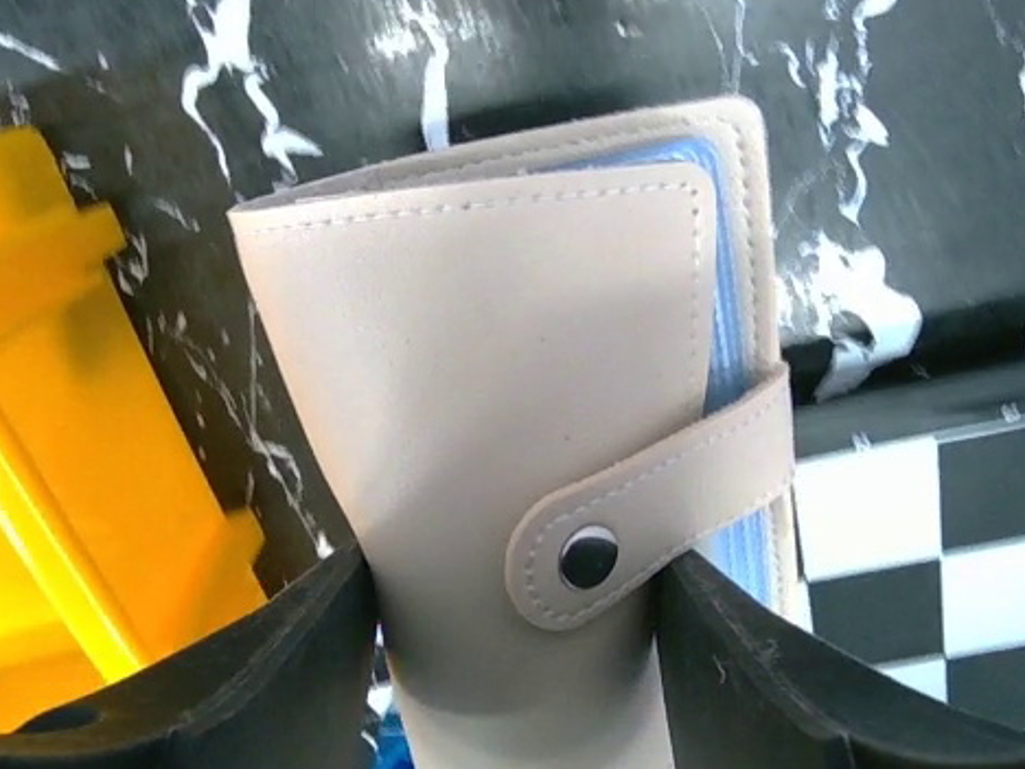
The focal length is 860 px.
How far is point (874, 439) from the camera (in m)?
0.212
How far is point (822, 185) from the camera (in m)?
0.205
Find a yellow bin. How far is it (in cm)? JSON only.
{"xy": [29, 540], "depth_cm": 16.2}
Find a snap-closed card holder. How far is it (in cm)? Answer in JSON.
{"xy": [502, 314], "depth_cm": 10.8}
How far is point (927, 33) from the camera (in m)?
0.189
